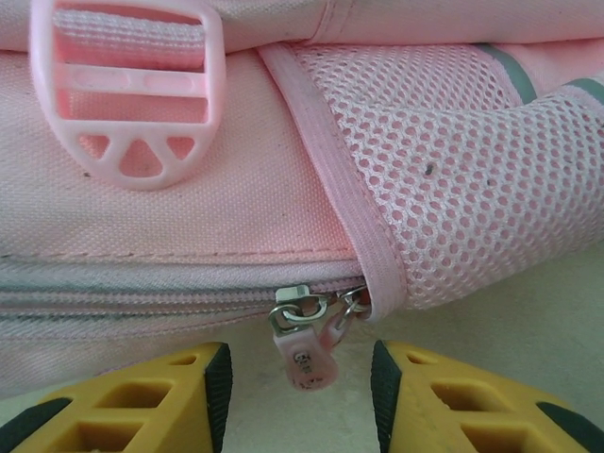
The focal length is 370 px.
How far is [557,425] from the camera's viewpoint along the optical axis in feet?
0.186

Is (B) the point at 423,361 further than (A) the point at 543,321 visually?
No

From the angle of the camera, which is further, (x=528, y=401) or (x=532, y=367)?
(x=532, y=367)

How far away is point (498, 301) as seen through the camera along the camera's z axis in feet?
0.566

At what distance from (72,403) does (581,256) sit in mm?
204

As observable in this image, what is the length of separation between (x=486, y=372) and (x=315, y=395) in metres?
0.117

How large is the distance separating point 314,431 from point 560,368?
10.7 centimetres

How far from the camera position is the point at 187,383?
0.226 feet

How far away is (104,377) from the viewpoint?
0.071 metres

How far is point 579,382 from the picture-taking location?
149 millimetres

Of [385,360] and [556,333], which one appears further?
[556,333]

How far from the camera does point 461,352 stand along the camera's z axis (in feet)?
0.545

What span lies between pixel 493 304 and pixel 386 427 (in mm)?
115

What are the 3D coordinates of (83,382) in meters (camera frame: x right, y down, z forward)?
(-0.041, 0.030, 0.069)

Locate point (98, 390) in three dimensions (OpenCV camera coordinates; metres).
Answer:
(-0.037, 0.030, 0.067)

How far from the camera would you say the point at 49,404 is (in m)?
0.062

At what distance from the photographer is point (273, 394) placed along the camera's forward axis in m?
0.179
